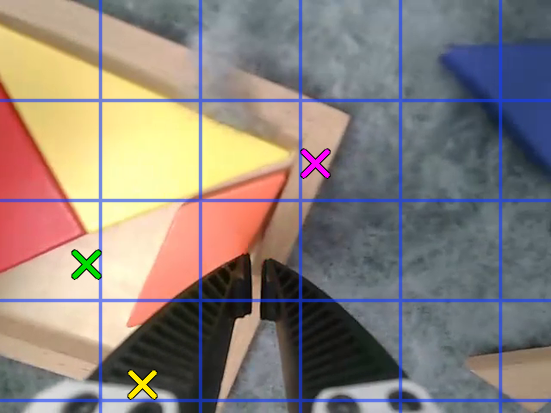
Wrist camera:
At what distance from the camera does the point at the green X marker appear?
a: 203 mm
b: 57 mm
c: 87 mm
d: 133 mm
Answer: d
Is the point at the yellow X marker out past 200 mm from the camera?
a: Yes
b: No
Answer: b
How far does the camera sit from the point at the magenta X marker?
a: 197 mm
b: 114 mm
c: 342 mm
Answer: b
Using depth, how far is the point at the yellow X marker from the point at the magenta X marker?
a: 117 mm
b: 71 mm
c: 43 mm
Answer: b
